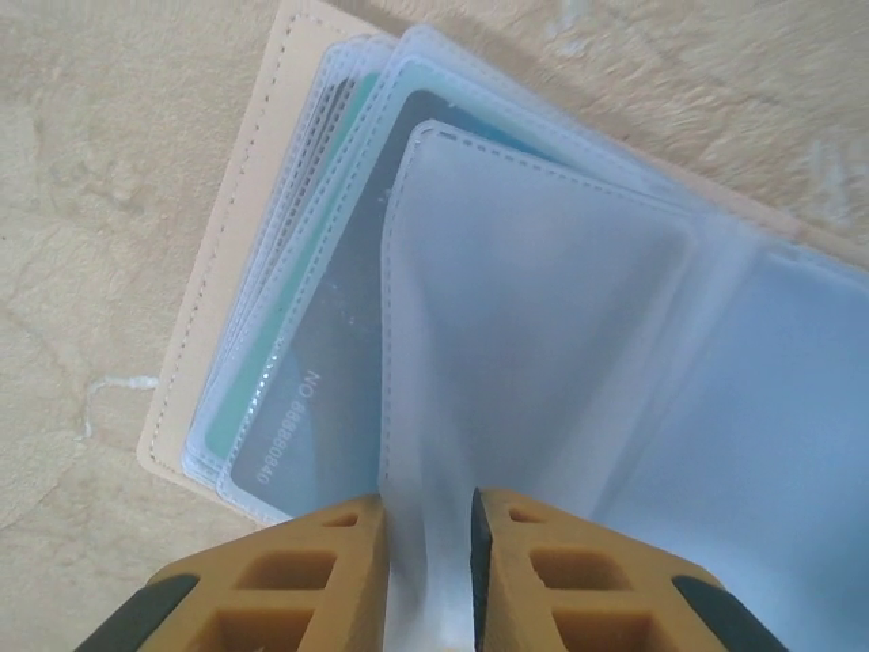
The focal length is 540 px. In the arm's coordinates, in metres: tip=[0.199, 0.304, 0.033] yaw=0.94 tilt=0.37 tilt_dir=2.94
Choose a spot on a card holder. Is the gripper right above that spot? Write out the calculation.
Card holder: pixel (224, 285)
Going straight down, the gripper lands at: (447, 479)
Gap right in the picture ≈ -0.051 m
Gap up in the picture ≈ 0.039 m
Picture right, in the arm's axes = (cos(yaw), sin(yaw)) = (cos(0.94), sin(0.94)) = (0.590, 0.808)
Picture up, in the arm's axes = (-sin(yaw), cos(yaw)) = (-0.808, 0.590)
Move = gap right * picture right + gap up * picture up = -0.051 * (0.590, 0.808) + 0.039 * (-0.808, 0.590) = (-0.062, -0.018) m
New position = tip + move = (0.199, 0.304) + (-0.062, -0.018) = (0.137, 0.286) m
Distance to move = sqrt((-0.062)^2 + (-0.018)^2) = 0.065 m
Lined up (within 0.02 m)? 0.065 >= 0.02, so no
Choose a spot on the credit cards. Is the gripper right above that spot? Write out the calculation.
Credit cards: pixel (333, 359)
Going straight down, the gripper lands at: (447, 479)
Gap right in the picture ≈ -0.024 m
Gap up in the picture ≈ 0.025 m
Picture right, in the arm's axes = (cos(yaw), sin(yaw)) = (cos(0.94), sin(0.94)) = (0.590, 0.808)
Picture up, in the arm's axes = (-sin(yaw), cos(yaw)) = (-0.808, 0.590)
Move = gap right * picture right + gap up * picture up = -0.024 * (0.590, 0.808) + 0.025 * (-0.808, 0.590) = (-0.034, -0.005) m
New position = tip + move = (0.199, 0.304) + (-0.034, -0.005) = (0.165, 0.299) m
Distance to move = sqrt((-0.034)^2 + (-0.005)^2) = 0.034 m
Lined up (within 0.02 m)? 0.034 >= 0.02, so no
